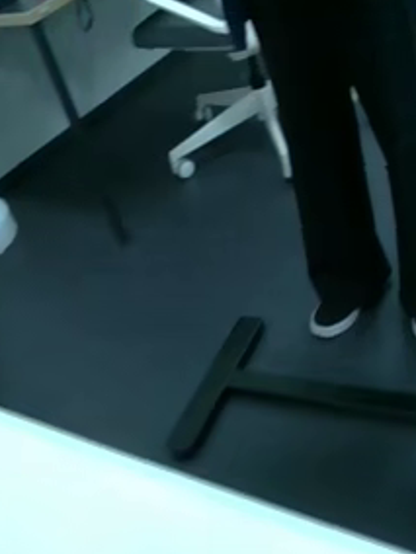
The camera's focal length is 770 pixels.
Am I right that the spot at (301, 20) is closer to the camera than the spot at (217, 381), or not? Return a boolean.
true
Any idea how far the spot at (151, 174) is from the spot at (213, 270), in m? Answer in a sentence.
I'd say 0.65 meters.
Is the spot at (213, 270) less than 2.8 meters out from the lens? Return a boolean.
true
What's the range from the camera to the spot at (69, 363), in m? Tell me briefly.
1.87 meters, roughly.
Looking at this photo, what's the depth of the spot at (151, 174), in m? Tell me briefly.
Roughly 2.54 meters.
